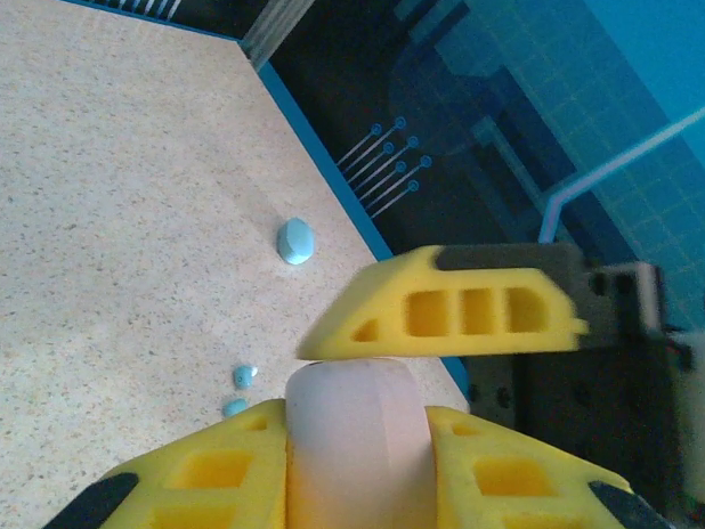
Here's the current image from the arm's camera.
- Looking at this photo, what's the depth of the surface at <229, 468>?
- about 2.8 inches
- i need the depth for the surface at <592, 368>
- about 4.8 inches
- Tell me how much more distant the surface at <648, 397> is than the pink charging case near <355, 450>.
- about 1.4 inches
- Quick one: depth of the teal case near <296, 239>?
- about 21.3 inches
- Estimate the distance that separates the teal case near <296, 239> and the pink charging case near <355, 450>.
- about 18.8 inches
- How far is the surface at <114, 315> from where the picture was taken?
- about 14.5 inches
